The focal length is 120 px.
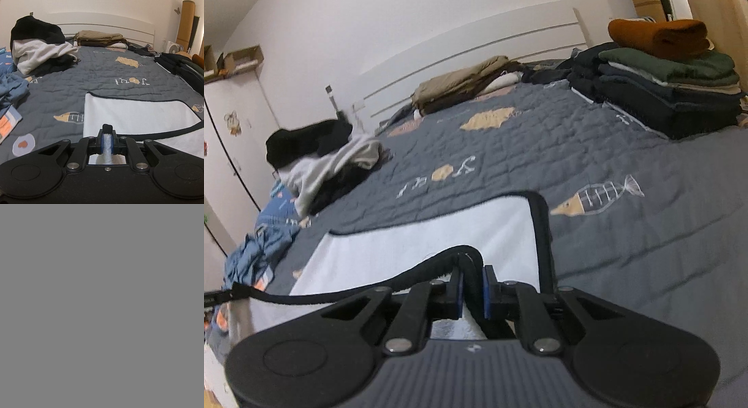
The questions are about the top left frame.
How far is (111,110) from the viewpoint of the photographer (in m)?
0.356

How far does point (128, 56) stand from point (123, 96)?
0.792 meters

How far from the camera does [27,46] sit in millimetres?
506

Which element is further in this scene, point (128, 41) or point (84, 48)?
point (128, 41)

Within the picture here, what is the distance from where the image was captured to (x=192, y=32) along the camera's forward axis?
1309 millimetres

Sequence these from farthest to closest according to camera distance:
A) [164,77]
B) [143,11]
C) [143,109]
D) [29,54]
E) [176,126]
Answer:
[143,11] → [164,77] → [29,54] → [143,109] → [176,126]

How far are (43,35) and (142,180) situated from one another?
0.754 m

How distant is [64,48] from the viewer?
63.6cm

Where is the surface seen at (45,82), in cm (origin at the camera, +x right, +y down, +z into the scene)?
(-25.9, -8.7, 48.5)

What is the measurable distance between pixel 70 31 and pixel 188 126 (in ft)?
5.851

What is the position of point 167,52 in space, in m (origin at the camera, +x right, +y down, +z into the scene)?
(1.073, -0.824, 1.589)

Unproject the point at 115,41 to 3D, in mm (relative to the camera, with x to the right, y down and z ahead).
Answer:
(179, -821, 1427)

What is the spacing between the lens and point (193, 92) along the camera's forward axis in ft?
1.953

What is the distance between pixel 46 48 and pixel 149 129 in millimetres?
619

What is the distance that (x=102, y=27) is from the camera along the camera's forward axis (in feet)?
4.909

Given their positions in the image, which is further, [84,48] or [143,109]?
[84,48]

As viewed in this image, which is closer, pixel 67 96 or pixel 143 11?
pixel 67 96

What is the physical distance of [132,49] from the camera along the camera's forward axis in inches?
55.36

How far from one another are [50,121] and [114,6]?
1.866 m

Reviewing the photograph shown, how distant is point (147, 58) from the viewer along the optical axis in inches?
45.06

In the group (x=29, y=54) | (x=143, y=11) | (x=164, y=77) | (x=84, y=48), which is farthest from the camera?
(x=143, y=11)

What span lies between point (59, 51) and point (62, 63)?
0.240 feet

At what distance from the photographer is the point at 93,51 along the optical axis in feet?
3.674
